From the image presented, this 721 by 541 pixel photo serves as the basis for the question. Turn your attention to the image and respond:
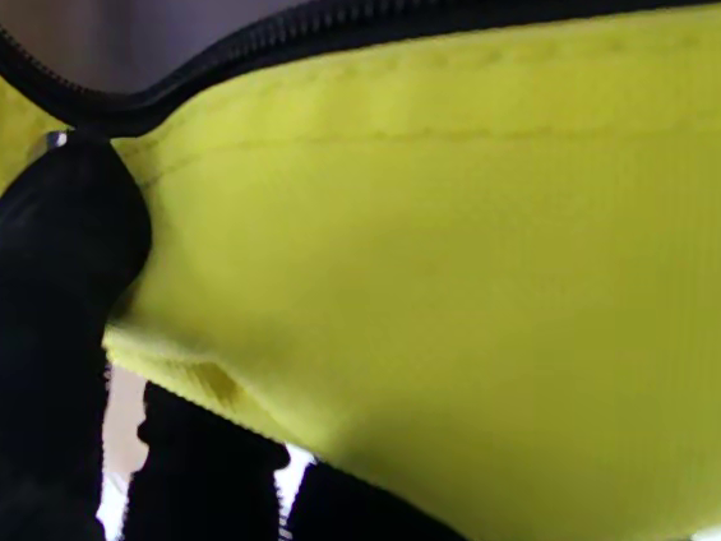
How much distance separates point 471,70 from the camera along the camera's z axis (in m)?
0.07

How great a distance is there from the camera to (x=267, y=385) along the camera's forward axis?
9.7 cm

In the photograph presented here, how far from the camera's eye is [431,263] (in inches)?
3.19

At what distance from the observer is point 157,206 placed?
9.6cm

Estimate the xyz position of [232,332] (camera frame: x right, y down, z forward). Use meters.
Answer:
(-0.018, 0.008, 0.094)

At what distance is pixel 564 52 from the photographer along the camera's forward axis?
0.234ft

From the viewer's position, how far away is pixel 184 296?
9.6 centimetres

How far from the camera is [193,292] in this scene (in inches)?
3.74

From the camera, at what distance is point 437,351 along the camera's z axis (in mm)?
86

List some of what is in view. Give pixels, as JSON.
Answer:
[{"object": "zip", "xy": [324, 12]}]
